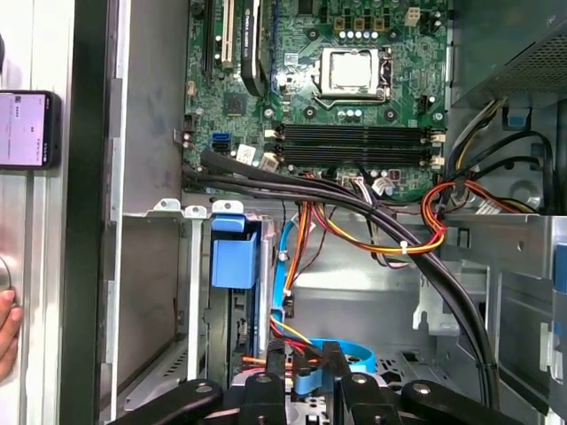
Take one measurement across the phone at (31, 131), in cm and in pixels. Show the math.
Actual span: about 8.0 cm
Opposite edges: (31, 90), (31, 169)
Span in pixels = 169 - 90 = 79 px
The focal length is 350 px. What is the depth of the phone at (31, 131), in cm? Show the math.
Depth = focal length * actual span / span in pixels = 350 * 8.0 / 79 = 35.4 cm
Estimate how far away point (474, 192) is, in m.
0.30
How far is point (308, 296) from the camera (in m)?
0.34
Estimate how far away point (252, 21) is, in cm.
26.3
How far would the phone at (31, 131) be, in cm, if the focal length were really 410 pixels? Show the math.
Depth = focal length * actual span / span in pixels = 410 * 8.0 / 79 = 41.5 cm
